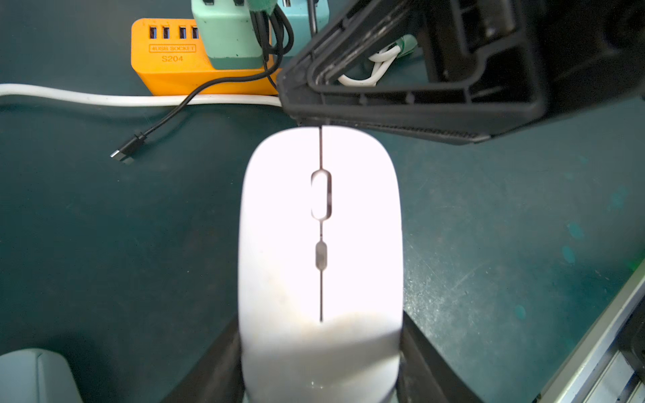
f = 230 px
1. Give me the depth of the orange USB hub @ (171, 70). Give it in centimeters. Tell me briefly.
It's 17.3 cm away.
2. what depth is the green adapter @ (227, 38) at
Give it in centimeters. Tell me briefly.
Maybe 15.6 cm.
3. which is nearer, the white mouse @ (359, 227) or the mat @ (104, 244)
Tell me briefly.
the white mouse
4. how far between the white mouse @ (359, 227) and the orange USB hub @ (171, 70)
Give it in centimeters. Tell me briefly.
Roughly 18.8 cm.
